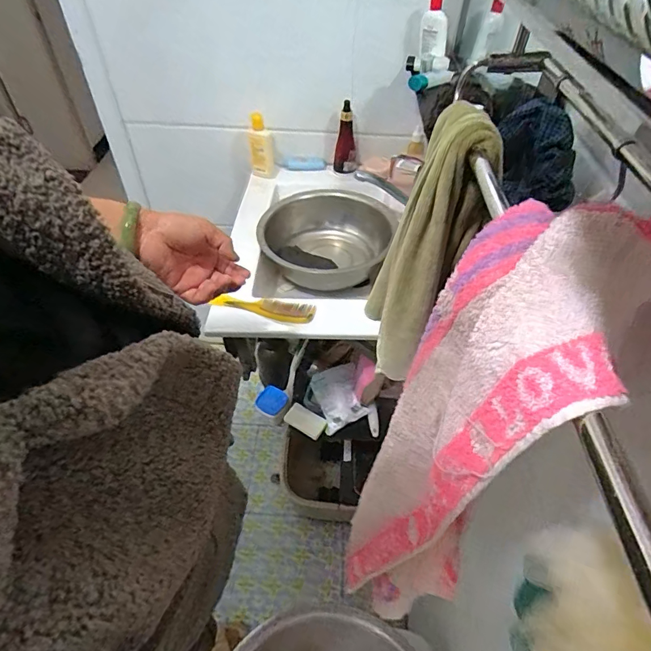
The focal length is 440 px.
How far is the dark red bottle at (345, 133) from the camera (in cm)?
105.3
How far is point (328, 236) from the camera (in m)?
0.921
